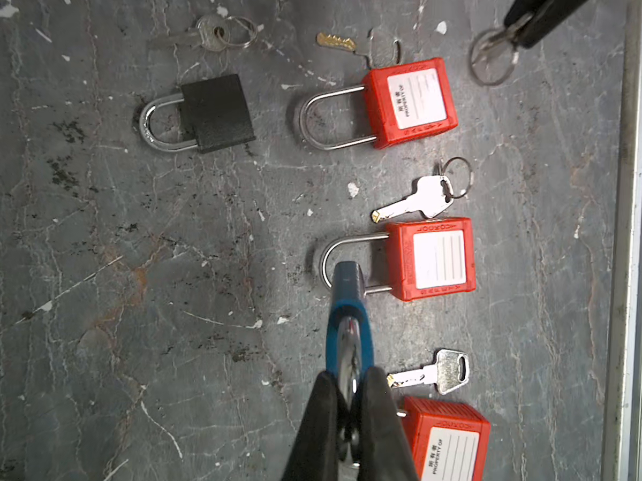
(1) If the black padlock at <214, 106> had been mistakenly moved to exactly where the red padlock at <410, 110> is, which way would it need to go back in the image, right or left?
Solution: Left.
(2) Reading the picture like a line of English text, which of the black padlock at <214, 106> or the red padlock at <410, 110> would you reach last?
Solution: The red padlock.
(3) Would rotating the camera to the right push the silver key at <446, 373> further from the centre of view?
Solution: No.
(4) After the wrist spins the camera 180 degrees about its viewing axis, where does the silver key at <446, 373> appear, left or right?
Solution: Left.
